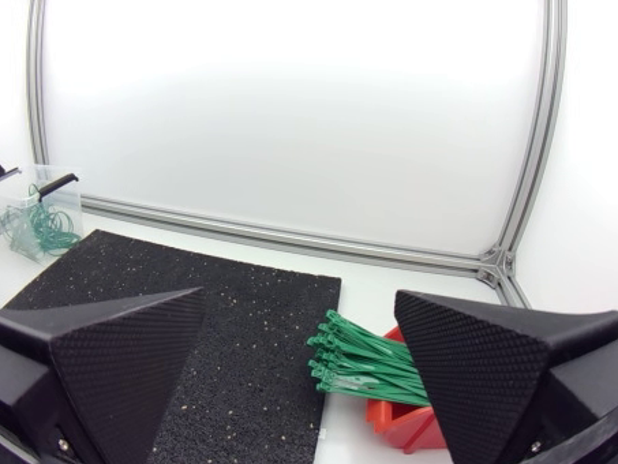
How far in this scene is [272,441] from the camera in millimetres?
299

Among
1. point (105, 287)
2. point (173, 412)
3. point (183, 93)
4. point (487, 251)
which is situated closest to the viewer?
point (173, 412)

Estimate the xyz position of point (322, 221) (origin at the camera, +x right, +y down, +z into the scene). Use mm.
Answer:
(30, -23, 688)

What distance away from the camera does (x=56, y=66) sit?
58.0 cm

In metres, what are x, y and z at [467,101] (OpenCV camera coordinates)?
(0.312, -0.251, 0.512)

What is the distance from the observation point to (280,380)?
0.380 m

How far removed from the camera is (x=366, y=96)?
546 millimetres

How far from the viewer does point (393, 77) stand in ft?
1.702

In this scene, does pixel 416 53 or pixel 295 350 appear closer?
pixel 295 350

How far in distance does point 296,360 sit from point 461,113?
1.748 feet

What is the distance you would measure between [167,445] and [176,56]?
2.295ft

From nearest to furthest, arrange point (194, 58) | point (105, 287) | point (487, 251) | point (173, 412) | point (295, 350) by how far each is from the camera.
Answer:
point (173, 412)
point (295, 350)
point (105, 287)
point (194, 58)
point (487, 251)

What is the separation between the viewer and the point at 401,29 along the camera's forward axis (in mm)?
470

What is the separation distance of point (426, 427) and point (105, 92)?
91.7 centimetres

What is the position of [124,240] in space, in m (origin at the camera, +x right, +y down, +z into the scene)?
(-0.421, 0.025, 0.622)

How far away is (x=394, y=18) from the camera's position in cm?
46.2

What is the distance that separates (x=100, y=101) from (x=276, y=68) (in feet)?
1.600

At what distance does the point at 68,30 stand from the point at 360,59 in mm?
801

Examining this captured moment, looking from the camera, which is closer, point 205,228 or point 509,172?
point 509,172

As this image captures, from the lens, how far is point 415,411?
249 mm

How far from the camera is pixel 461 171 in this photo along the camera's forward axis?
582 millimetres

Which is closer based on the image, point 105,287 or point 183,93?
point 105,287

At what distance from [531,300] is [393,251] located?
32.3 cm
